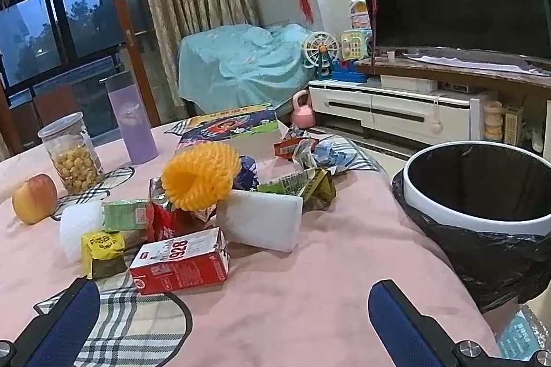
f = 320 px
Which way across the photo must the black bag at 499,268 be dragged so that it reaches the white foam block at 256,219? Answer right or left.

left

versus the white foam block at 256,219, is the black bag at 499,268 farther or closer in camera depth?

closer

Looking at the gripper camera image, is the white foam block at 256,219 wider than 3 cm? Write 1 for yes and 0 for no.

1

